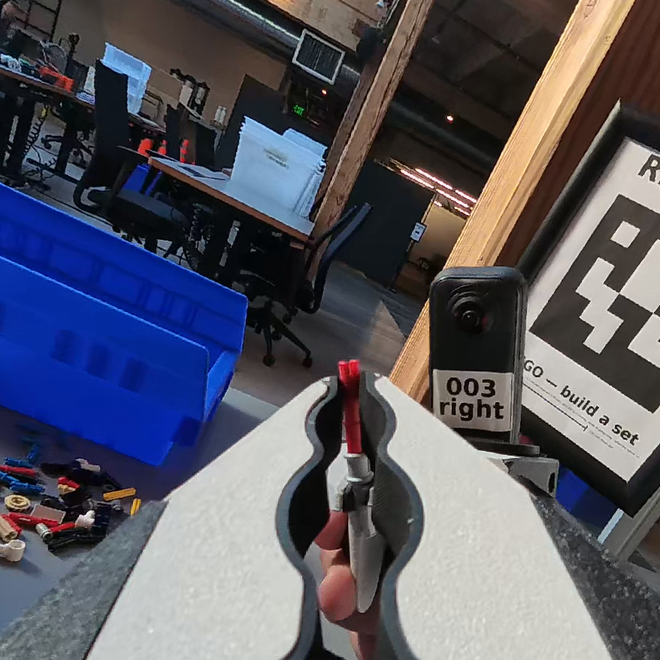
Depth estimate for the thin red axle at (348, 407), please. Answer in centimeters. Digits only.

13.5

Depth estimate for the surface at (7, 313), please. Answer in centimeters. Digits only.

40.7

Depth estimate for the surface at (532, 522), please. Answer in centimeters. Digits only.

8.7

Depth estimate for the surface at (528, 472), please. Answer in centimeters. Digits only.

20.3

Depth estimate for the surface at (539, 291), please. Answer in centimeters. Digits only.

64.0

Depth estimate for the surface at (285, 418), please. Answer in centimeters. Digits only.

11.5

